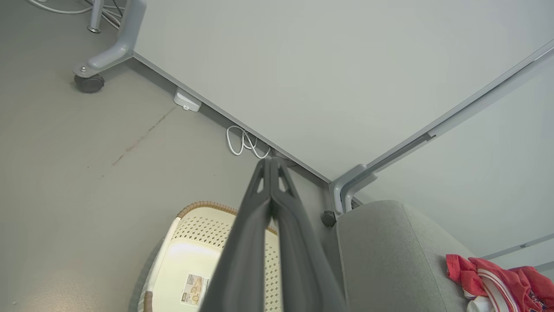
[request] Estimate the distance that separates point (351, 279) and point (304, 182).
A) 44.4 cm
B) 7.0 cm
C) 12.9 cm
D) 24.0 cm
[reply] A) 44.4 cm
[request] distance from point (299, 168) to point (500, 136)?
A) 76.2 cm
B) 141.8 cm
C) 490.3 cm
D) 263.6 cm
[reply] A) 76.2 cm
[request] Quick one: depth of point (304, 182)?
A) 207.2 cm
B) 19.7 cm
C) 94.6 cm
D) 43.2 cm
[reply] C) 94.6 cm
